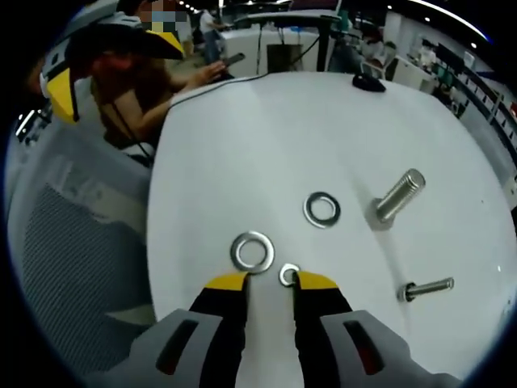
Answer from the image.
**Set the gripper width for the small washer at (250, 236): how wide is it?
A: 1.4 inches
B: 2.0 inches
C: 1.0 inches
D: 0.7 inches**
A

